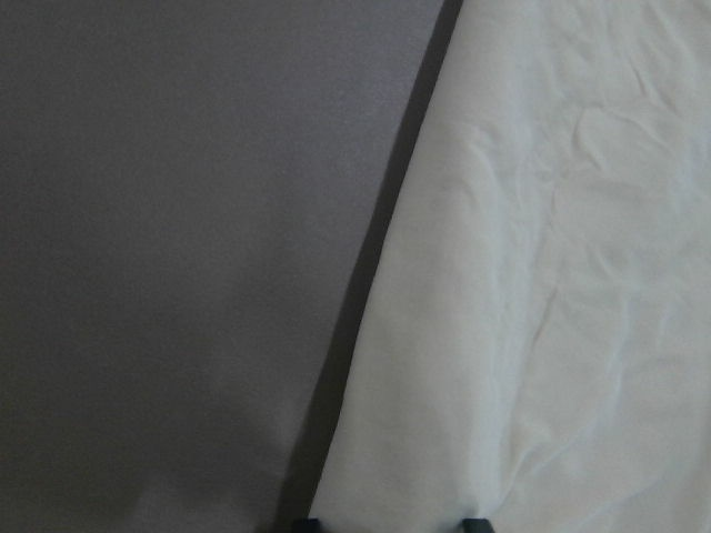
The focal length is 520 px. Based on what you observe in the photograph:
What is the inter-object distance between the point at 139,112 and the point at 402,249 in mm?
84

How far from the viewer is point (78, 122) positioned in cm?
13.1

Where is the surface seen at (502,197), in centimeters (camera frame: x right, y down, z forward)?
(5.1, -2.5, 18.0)

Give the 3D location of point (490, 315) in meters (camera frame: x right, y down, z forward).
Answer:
(0.043, 0.015, 0.164)

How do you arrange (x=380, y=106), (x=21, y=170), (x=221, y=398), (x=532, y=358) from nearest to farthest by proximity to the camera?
(x=21, y=170) < (x=221, y=398) < (x=380, y=106) < (x=532, y=358)

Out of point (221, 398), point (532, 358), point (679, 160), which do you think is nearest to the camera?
point (221, 398)

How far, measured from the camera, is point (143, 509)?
0.445ft

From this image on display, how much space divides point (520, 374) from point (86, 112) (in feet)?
0.533

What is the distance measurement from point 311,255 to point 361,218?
0.021 metres

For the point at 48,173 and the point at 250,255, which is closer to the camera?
the point at 48,173

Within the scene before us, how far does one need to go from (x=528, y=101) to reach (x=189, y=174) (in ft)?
0.412

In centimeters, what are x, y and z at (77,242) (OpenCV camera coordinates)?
(-7.0, -0.7, 13.0)

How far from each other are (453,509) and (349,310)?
0.064m

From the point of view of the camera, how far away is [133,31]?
0.138m

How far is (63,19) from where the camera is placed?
0.427 ft

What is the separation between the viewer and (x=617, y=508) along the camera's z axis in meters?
0.215

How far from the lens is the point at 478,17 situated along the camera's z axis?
0.184 meters

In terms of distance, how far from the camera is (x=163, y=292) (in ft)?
0.457

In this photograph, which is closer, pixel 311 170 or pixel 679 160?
pixel 311 170

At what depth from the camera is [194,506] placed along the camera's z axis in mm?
141

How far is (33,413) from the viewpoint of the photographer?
0.410ft

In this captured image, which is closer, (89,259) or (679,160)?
(89,259)

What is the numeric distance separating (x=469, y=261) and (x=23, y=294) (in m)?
0.123
